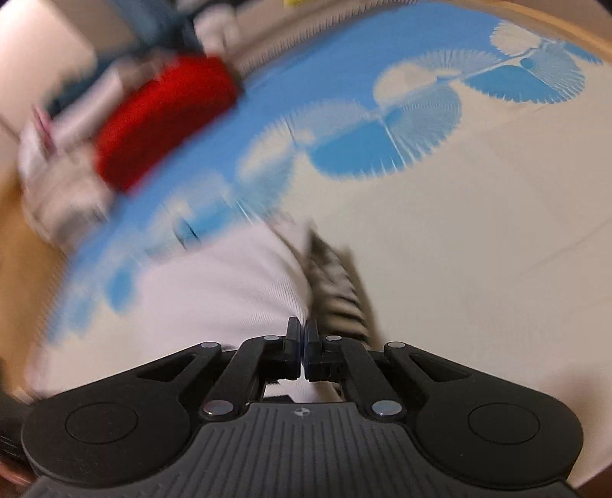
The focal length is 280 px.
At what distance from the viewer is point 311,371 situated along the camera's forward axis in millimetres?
93

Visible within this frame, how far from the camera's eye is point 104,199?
896mm

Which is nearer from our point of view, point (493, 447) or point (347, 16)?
point (493, 447)

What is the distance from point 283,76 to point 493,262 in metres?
0.836

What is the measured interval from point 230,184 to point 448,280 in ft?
1.471

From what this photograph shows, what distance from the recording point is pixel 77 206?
2.839ft

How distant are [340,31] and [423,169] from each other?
0.897 m

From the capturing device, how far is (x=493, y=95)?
322mm

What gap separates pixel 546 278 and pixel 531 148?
0.177 m

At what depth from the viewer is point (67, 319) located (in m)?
0.770

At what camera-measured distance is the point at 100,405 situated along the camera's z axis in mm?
47

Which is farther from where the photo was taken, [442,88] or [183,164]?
[183,164]

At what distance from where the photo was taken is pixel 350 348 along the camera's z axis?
0.095 meters

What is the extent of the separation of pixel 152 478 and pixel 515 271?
287mm

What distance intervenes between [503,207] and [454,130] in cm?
14.9

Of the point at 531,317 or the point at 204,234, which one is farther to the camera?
the point at 204,234

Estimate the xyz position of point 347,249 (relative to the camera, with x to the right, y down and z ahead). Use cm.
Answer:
(4.7, -0.8, 32.3)

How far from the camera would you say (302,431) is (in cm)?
5.0

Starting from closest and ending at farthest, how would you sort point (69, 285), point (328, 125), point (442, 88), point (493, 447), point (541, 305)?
point (493, 447) < point (541, 305) < point (442, 88) < point (328, 125) < point (69, 285)

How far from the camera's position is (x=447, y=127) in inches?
13.37

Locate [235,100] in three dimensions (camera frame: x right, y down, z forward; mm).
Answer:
(-229, -509, 817)

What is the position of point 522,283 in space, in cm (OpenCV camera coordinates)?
(19.7, 2.4, 20.5)

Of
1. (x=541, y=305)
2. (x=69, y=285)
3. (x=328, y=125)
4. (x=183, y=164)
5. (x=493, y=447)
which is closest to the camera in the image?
(x=493, y=447)
